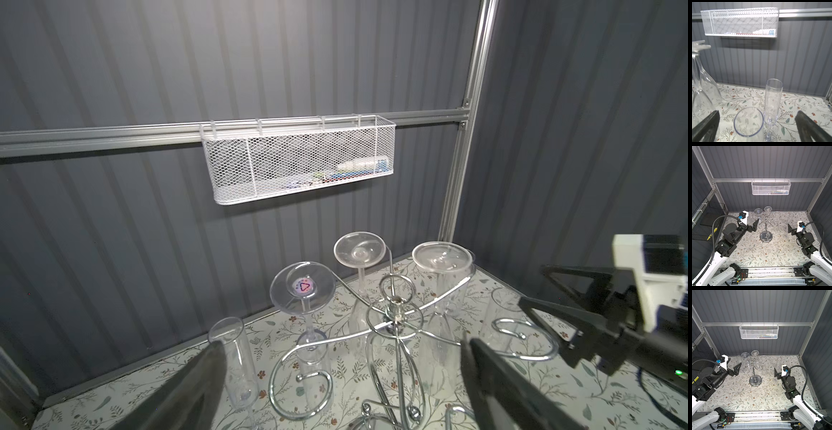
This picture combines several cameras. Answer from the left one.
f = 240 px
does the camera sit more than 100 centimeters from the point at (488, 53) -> Nope
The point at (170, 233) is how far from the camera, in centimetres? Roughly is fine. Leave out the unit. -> 51
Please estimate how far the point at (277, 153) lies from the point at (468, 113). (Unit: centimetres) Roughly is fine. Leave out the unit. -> 66
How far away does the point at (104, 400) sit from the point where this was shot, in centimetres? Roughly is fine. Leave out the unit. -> 48
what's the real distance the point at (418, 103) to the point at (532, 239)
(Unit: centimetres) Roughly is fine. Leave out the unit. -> 51
